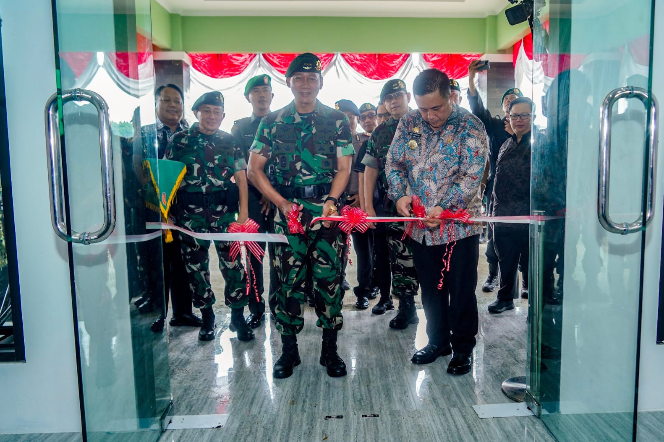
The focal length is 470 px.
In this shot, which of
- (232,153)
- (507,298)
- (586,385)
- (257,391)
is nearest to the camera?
(586,385)

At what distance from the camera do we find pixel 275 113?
265cm

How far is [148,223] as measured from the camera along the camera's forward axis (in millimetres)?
1883

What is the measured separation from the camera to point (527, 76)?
22.7ft

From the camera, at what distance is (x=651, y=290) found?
2.01m

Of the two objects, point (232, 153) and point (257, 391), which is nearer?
point (257, 391)

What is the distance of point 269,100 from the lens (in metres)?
3.81

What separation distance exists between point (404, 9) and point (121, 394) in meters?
6.74

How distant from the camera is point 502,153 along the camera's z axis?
3.56 metres

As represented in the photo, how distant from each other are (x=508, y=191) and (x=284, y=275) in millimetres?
1904

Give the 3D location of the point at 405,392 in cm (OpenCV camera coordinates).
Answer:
(35, 83, 226)

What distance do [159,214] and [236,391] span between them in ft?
3.20

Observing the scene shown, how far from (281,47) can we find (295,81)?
17.1 feet

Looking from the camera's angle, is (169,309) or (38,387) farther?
(169,309)

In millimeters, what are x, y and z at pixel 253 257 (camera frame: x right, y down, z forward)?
(-563, 261, 3353)

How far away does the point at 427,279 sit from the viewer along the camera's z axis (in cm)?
251

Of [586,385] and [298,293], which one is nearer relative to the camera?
[586,385]

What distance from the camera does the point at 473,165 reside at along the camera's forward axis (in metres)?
2.32

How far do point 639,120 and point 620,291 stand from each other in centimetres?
63

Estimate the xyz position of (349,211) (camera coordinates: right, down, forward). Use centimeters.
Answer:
(9, -5, 247)

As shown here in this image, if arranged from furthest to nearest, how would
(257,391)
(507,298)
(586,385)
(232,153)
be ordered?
(507,298), (232,153), (257,391), (586,385)

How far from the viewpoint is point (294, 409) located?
6.94 feet

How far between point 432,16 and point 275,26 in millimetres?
2427
